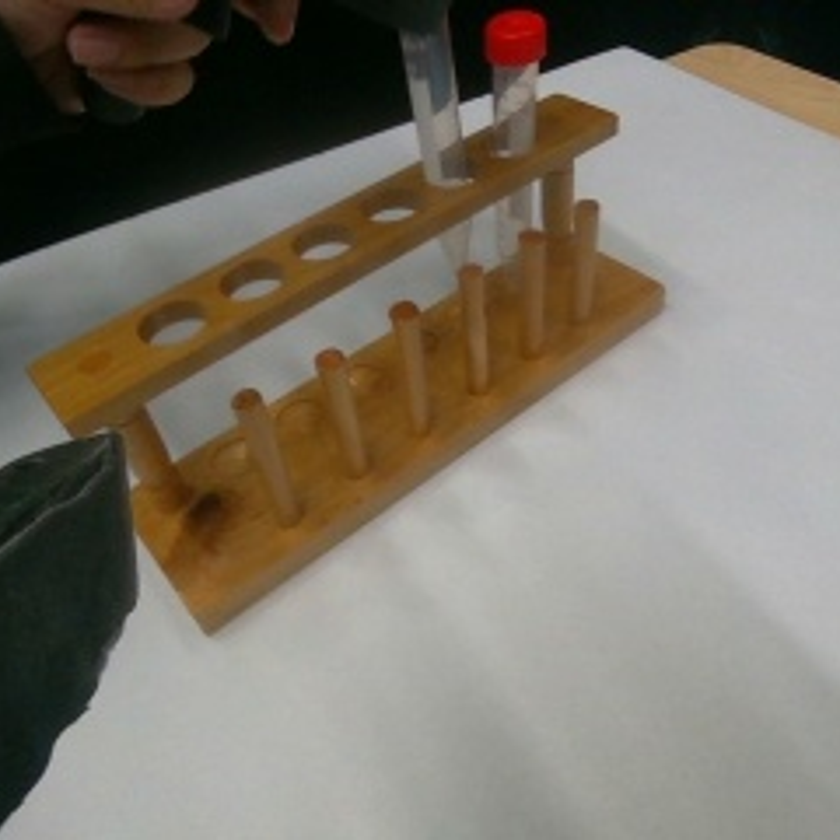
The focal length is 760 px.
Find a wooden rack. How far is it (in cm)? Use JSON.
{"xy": [250, 505], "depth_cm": 27.7}
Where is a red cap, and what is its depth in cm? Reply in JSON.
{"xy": [505, 47], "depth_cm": 26.1}
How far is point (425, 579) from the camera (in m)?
0.265
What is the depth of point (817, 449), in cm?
28.5
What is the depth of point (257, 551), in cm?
26.3
